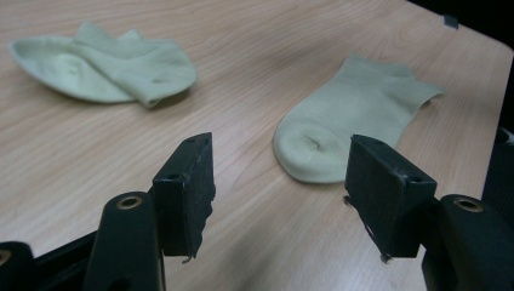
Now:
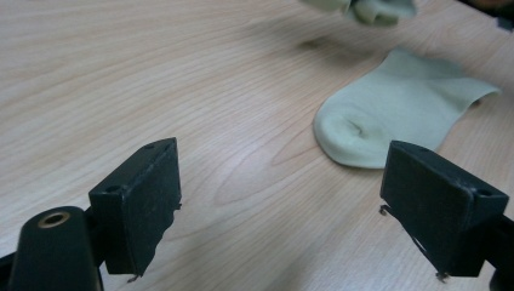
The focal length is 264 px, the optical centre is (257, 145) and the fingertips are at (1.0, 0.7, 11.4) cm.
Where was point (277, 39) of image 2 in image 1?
[236, 56]
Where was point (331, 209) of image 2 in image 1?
[293, 227]
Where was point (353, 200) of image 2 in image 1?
[314, 215]
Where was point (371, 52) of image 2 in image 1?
[328, 61]
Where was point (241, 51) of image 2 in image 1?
[200, 73]
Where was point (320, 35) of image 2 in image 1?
[278, 48]
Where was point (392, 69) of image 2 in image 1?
[347, 77]
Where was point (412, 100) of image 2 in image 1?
[367, 107]
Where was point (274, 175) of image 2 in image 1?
[237, 199]
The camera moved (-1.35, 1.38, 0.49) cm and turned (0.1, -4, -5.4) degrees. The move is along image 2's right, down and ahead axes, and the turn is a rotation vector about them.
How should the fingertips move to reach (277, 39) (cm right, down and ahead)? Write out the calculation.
In image 1: (236, 56)
Lens distortion: small
With the camera's turn undone = (236, 56) rotated by (-0.1, 4, 5.4) degrees = (263, 56)
Disparity in y = 56 - 39 = 17 px
Pixels from centre = 56 - 145 = -89 px
Depth = (focal length · move down - pixels from centre · move ahead) / disparity = (264 · 1.38 - (-89) · 0.49) / 17 = (364.32 - (-43.61)) / 17 = 407.93 / 17 = 24.0 cm
Right of the camera = (x - centre x) · depth / focal length = (277 - 257) · 24.0 / 264 = 1.8 cm
Down from the camera = (y - centre y) · depth / focal length = (39 - 145) · 24.0 / 264 = -9.6 cm
From the fingertips = (right, down, depth) - fingertips = (1.8, -9.6, 24.0) - (1.0, 0.7, 11.4) = (0.8, -10.3, 12.6) cm
Between the fingers? no
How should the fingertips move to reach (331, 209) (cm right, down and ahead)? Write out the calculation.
In image 1: (293, 227)
Lens distortion: small
With the camera's turn undone = (293, 227) rotated by (-0.1, 4, 5.4) degrees = (304, 232)
Disparity in x = 304 - 331 = -27 px
Pixels from centre = 304 - 257 = 47 px
Depth = (focal length · move right - pixels from centre · move ahead) / disparity = (264 · (-1.35) - 47 · 0.49) / (-27) = (-356.4 - 23.03) / (-27) = -379.43 / (-27) = 14.1 cm
Right of the camera = (x - centre x) · depth / focal length = (331 - 257) · 14.1 / 264 = 4.0 cm
Down from the camera = (y - centre y) · depth / focal length = (209 - 145) · 14.1 / 264 = 3.4 cm
From the fingertips = (right, down, depth) - fingertips = (4.0, 3.4, 14.1) - (1.0, 0.7, 11.4) = (3.0, 2.7, 2.7) cm
Between the fingers? no
